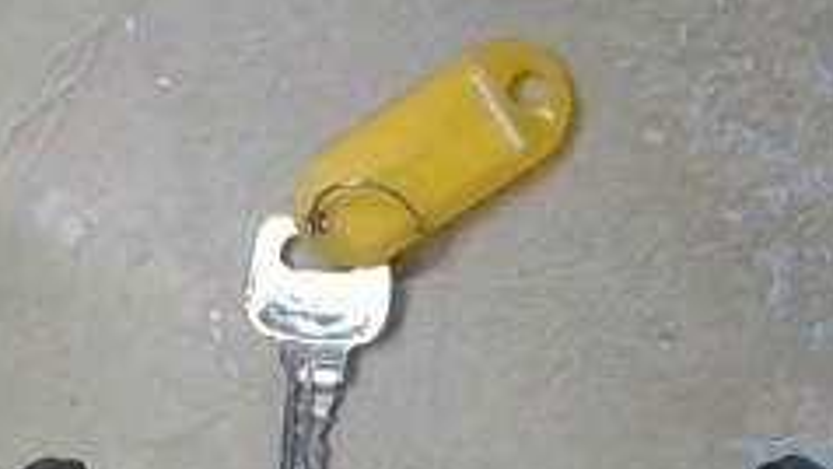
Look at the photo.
the yellow-tagged key breadth: 2.1 cm.
length estimate for the yellow-tagged key: 4.9 cm.
